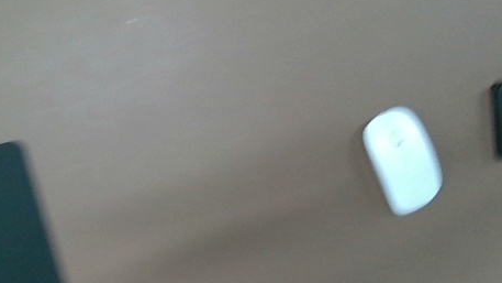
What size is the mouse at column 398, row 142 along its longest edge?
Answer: 0.112 meters.
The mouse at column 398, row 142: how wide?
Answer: 0.067 meters.
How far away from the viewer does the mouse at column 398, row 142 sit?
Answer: 0.446 meters.
